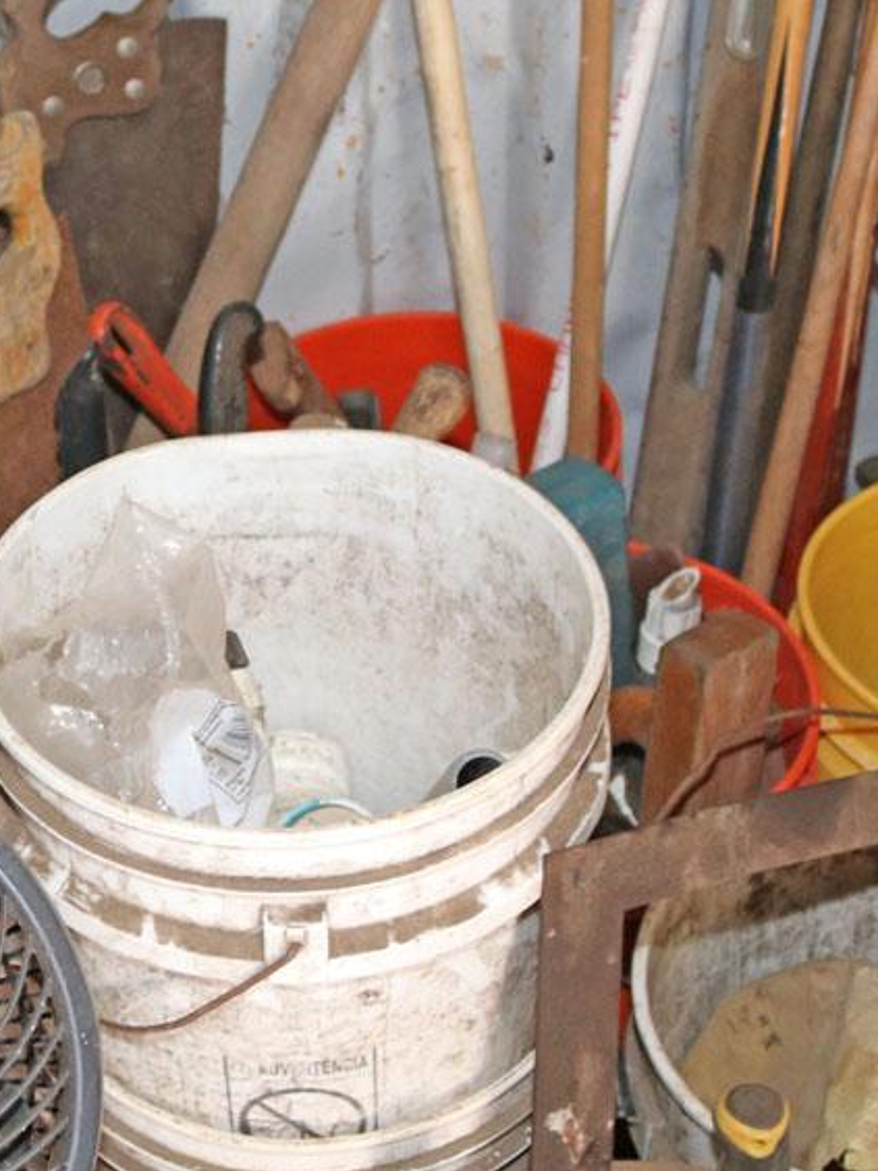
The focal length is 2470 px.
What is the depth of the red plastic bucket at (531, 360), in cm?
245.7
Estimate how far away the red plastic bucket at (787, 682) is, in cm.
213.7
